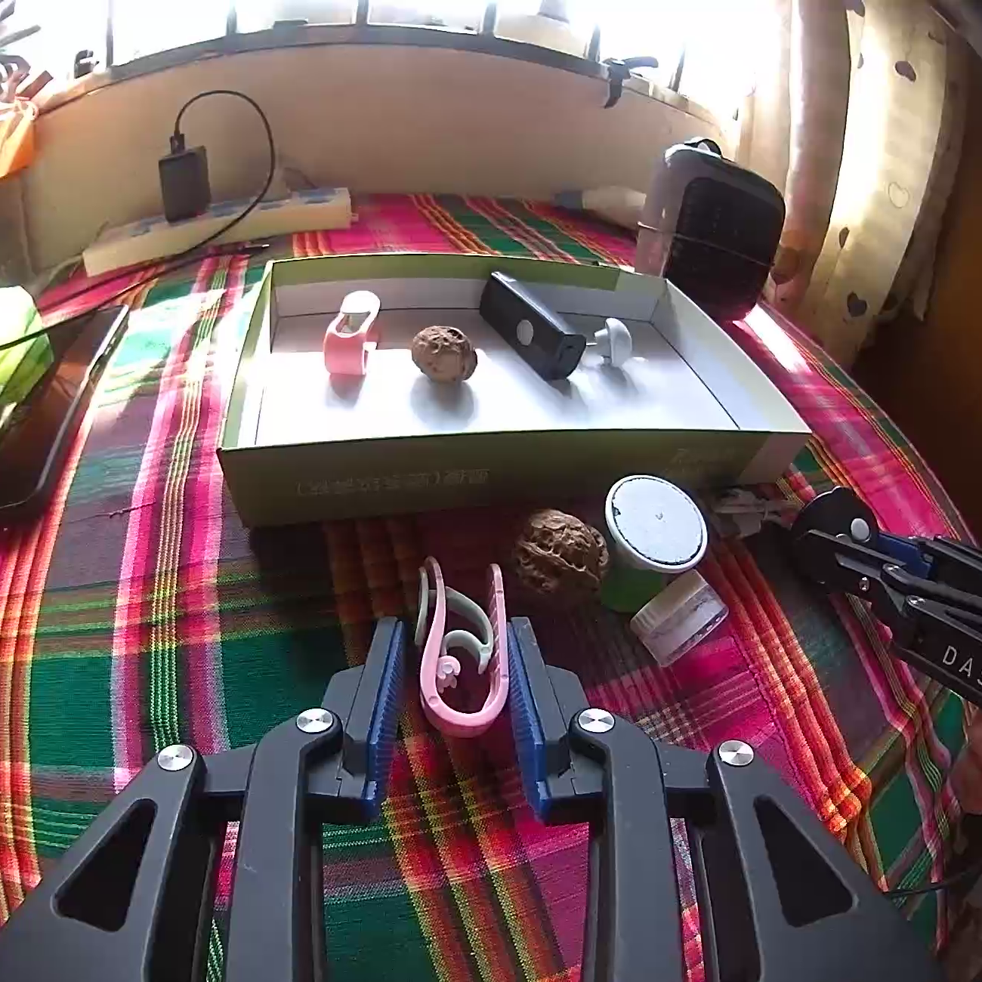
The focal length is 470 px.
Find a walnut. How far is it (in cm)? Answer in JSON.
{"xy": [445, 353], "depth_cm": 18.3}
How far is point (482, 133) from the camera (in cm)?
40.3
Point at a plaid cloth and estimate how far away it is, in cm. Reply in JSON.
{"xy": [75, 643], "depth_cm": 11.0}
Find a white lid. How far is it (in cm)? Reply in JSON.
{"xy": [653, 541], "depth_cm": 12.1}
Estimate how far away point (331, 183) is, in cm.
41.0
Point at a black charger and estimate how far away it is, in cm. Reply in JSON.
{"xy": [183, 180], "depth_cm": 27.4}
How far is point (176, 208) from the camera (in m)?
0.293
